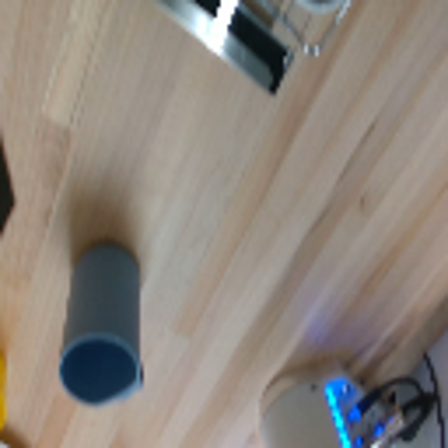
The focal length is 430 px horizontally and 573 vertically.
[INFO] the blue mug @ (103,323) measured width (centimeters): 6.7
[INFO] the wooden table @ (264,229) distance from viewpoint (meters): 0.501
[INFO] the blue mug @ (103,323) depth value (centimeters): 41.9
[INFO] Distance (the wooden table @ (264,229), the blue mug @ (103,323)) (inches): 7.7
